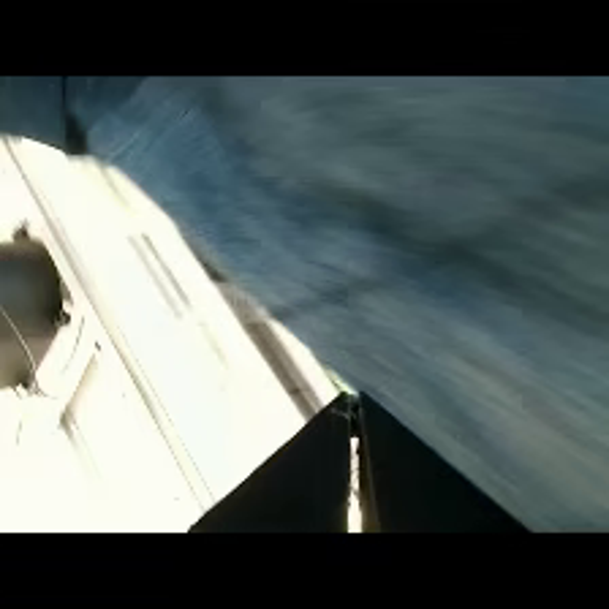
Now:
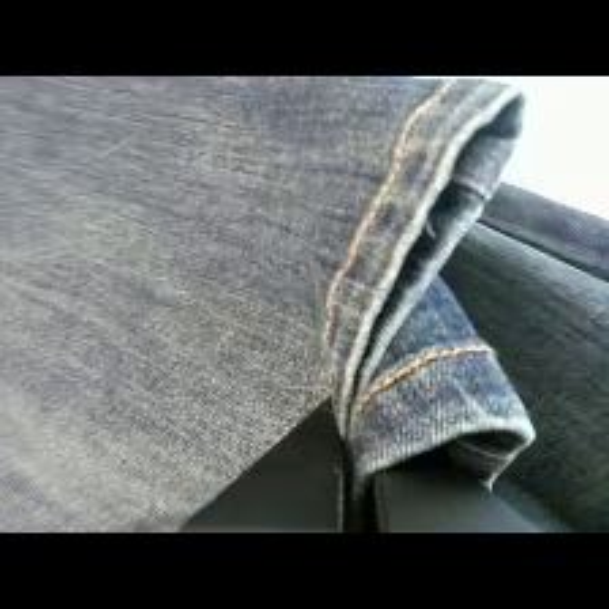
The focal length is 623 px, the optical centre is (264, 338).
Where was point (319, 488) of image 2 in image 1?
on the gripper
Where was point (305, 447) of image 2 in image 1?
on the gripper
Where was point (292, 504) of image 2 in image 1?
on the gripper
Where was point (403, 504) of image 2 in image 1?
on the gripper
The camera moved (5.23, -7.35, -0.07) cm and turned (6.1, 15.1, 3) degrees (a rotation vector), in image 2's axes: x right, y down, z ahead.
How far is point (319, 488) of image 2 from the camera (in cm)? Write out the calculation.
Match in image 1: it moves with the camera, so can't triangulate
Depth by eye ~ 11.2 cm
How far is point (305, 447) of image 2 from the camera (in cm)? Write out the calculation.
Match in image 1: it moves with the camera, so can't triangulate
Depth by eye ~ 12.9 cm
